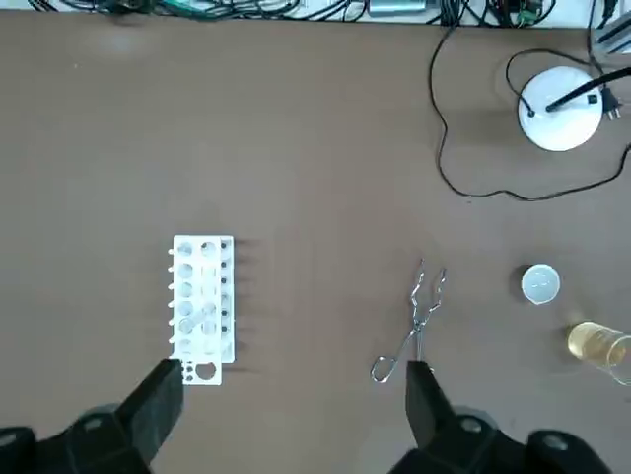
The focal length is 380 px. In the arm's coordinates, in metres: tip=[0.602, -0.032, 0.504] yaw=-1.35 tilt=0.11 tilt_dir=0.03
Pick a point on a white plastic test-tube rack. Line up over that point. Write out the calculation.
White plastic test-tube rack: pixel (203, 309)
Where the gripper would land: (311, 267)
Gap right in the picture ≈ -0.158 m
Gap up in the picture ≈ -0.055 m
Picture right, in the arm's axes = (cos(yaw), sin(yaw)) = (cos(-1.35), sin(-1.35)) = (0.219, -0.976)
Picture up, in the arm's axes = (-sin(yaw), cos(yaw)) = (0.976, 0.219)
Move = gap right × picture right + gap up × picture up = -0.158 × (0.219, -0.976) + (-0.055) × (0.976, 0.219) = (-0.088, 0.142) m
New position = tip + move = (0.602, -0.032) + (-0.088, 0.142) = (0.514, 0.110) m
Length of the move = √((-0.088)² + 0.142²) = 0.167 m
Lined up to begin with (within 0.02 m)? 0.167 ≥ 0.02, so no
